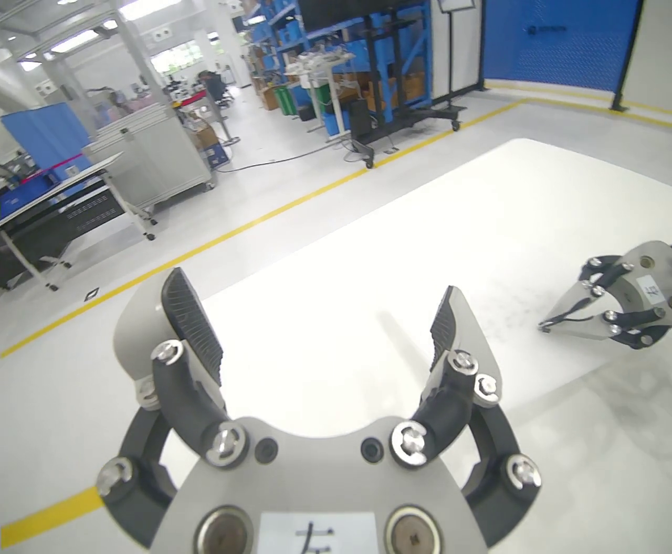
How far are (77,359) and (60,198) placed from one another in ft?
5.205

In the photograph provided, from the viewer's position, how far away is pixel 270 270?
1.632ft

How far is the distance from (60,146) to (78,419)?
256.54 inches

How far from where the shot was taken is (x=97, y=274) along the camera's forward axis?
2182mm

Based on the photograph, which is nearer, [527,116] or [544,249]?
[544,249]

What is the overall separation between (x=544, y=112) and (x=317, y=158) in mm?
2248

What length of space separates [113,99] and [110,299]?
6.473ft

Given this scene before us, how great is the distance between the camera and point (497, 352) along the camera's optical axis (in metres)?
0.299

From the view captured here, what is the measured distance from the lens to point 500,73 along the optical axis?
2.745 metres

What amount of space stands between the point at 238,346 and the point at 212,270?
154.2cm

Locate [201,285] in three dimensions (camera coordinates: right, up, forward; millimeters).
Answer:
(-845, -52, 1691)

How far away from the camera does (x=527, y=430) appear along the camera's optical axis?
0.243m

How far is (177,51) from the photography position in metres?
5.238

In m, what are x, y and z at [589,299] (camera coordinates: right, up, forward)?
(0.236, -0.020, 0.209)

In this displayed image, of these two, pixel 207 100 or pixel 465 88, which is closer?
pixel 465 88

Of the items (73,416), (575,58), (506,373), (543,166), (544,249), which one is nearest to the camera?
(506,373)

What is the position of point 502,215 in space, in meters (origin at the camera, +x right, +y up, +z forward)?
(0.324, 0.114, 0.451)

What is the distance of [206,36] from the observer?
17.207 feet

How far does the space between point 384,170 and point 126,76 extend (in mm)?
2778

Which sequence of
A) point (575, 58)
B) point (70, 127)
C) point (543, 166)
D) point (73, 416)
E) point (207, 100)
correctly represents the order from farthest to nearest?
1. point (70, 127)
2. point (207, 100)
3. point (575, 58)
4. point (73, 416)
5. point (543, 166)

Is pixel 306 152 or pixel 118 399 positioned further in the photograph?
pixel 306 152

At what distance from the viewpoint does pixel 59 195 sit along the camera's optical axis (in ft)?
6.834

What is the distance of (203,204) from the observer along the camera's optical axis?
2595 mm
